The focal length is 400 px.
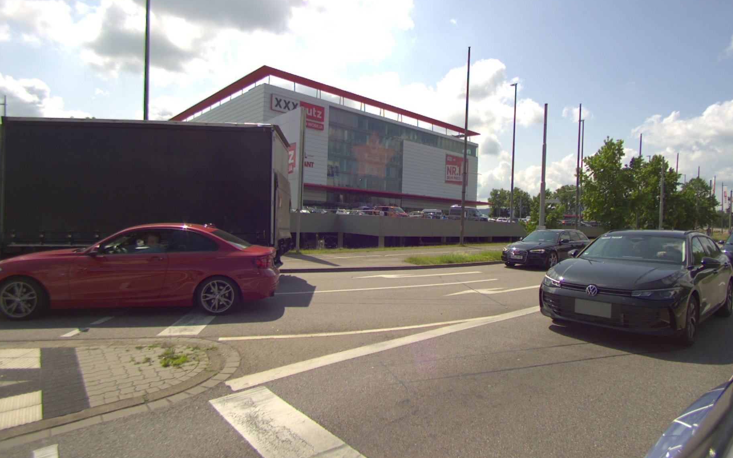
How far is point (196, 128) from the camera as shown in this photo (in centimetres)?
934

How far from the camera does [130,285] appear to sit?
6.05m

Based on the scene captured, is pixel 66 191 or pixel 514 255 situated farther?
pixel 514 255

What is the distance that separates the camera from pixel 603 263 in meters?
5.93

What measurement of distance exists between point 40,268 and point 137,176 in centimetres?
399

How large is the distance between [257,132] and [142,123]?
8.70 ft

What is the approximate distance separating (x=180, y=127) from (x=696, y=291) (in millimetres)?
10170

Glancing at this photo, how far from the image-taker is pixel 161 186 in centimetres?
932

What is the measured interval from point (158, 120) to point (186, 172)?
1.34 meters

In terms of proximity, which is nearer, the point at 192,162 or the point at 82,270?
the point at 82,270

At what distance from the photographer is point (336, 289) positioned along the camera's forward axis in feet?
30.2

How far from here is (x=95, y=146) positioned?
9.21 m

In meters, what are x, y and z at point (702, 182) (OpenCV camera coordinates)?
(57.96, -7.63, 68.50)

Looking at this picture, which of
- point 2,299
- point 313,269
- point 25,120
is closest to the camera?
point 2,299

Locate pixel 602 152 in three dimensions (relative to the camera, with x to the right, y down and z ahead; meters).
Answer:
(25.66, -7.97, 43.12)

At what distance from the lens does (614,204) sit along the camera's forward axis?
41140mm

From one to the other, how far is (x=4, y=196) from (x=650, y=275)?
41.7 ft

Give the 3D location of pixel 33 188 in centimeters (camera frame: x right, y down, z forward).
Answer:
(-764, -89, 912)

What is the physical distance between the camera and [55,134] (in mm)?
9170

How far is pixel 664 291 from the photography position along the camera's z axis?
491 cm

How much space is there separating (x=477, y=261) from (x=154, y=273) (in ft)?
41.3

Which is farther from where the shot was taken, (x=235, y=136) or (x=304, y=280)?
(x=304, y=280)

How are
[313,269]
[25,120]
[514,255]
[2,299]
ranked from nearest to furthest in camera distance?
1. [2,299]
2. [25,120]
3. [313,269]
4. [514,255]
